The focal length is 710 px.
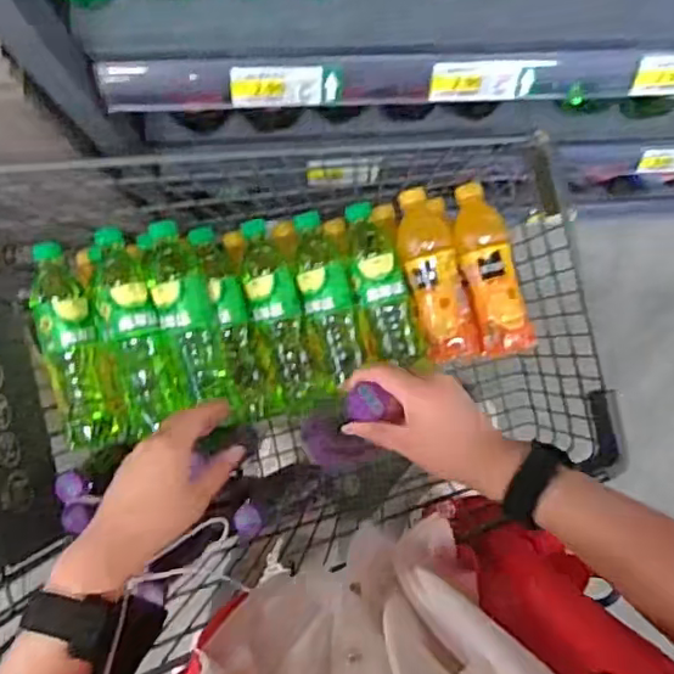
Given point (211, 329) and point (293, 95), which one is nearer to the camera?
point (293, 95)

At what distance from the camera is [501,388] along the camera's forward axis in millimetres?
924

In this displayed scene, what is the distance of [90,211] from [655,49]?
0.59 meters

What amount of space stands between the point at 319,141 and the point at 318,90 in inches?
10.62

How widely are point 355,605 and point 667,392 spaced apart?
3.977 feet

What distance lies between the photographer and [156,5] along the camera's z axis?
580 millimetres

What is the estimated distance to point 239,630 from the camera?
1.567 feet

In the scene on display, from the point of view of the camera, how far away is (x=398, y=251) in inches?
32.25

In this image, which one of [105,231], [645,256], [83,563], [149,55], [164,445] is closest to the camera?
[83,563]

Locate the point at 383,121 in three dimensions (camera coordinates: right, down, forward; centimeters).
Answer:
(5.7, -26.5, 86.5)

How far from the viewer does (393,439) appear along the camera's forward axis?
531 millimetres

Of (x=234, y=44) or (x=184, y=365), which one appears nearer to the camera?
(x=234, y=44)

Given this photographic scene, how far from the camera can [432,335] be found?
830 mm

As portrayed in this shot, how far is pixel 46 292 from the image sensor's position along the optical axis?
31.22 inches

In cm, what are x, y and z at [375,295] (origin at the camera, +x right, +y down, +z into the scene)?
(4.4, -4.9, 81.6)

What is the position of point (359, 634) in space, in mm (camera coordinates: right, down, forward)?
(14, 186, 441)

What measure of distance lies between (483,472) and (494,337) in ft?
1.13

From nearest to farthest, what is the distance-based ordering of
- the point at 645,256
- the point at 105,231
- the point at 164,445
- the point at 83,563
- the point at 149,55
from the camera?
the point at 83,563, the point at 164,445, the point at 149,55, the point at 105,231, the point at 645,256

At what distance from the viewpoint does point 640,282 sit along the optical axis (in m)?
1.46

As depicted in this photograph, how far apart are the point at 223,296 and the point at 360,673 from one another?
0.51 meters

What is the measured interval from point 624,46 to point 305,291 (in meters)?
0.41

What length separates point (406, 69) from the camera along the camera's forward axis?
0.79 metres
